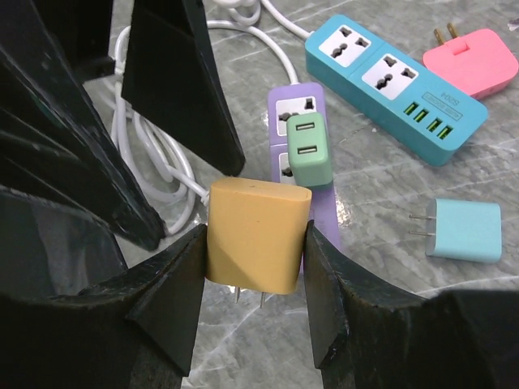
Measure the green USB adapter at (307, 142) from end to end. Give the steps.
Physical span ≈ 5.0 cm
Endpoints: (303, 114), (314, 187)
Span in the image = √((314 − 303)² + (187 − 114)²) = 74 px
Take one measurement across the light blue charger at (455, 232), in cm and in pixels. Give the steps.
Physical span ≈ 4.2 cm
Endpoints: (453, 259), (458, 200)
Span in the image = √((458 − 453)² + (259 − 200)²) = 59 px
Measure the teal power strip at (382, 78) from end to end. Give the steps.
Physical span ≈ 15.7 cm
Endpoints: (317, 30), (465, 141)
Span in the image = √((465 − 317)² + (141 − 30)²) = 185 px
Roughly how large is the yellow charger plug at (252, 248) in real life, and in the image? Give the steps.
Physical span ≈ 4.5 cm
Endpoints: (247, 288), (262, 181)
Span in the image = √((262 − 247)² + (288 − 181)²) = 108 px
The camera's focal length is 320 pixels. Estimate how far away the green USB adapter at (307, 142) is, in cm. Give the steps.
Depth = focal length × physical span ÷ span in the image = 320 × 5.0 ÷ 74 = 21.6 cm
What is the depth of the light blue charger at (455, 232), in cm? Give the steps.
Depth = focal length × physical span ÷ span in the image = 320 × 4.2 ÷ 59 = 22.8 cm
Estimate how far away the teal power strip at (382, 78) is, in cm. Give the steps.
Depth = focal length × physical span ÷ span in the image = 320 × 15.7 ÷ 185 = 27.2 cm
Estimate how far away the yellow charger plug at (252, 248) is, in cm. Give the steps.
Depth = focal length × physical span ÷ span in the image = 320 × 4.5 ÷ 108 = 13.3 cm
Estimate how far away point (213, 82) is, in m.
0.142
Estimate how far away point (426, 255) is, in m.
0.243
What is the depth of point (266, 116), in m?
0.307
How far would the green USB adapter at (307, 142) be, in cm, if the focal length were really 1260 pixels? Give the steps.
Depth = focal length × physical span ÷ span in the image = 1260 × 5.0 ÷ 74 = 85.1 cm
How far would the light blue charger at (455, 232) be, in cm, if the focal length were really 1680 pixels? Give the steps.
Depth = focal length × physical span ÷ span in the image = 1680 × 4.2 ÷ 59 = 119.6 cm
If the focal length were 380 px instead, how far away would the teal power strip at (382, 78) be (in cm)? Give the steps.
Depth = focal length × physical span ÷ span in the image = 380 × 15.7 ÷ 185 = 32.2 cm
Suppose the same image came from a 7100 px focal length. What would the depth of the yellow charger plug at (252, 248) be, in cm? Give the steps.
Depth = focal length × physical span ÷ span in the image = 7100 × 4.5 ÷ 108 = 295.8 cm
